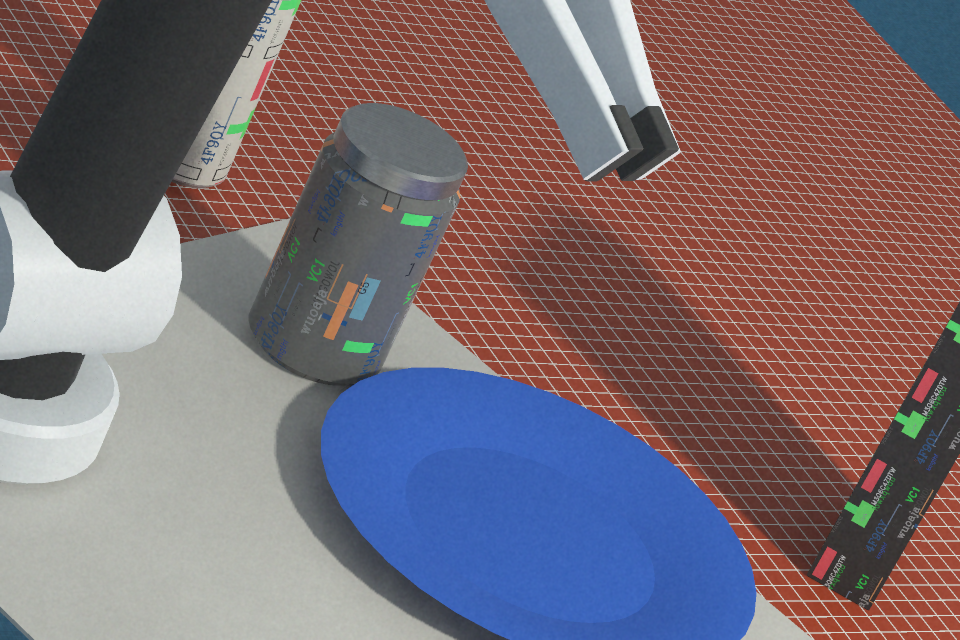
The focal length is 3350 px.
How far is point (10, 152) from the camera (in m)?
1.842
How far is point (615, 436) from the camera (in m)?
1.810
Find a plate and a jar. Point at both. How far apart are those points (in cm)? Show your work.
Plate: at (532, 511), depth ≈ 173.7 cm
Jar: at (358, 244), depth ≈ 171.7 cm
Offset in the image plane ≈ 16.4 cm
Depth offset = 173.7 - 171.7 = 2.0 cm
Distance = sqrt(offset in the image plane^2 + depth offset^2) = sqrt(16.4^2 + 2.0^2) = 16.5 cm
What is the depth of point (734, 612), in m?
1.711
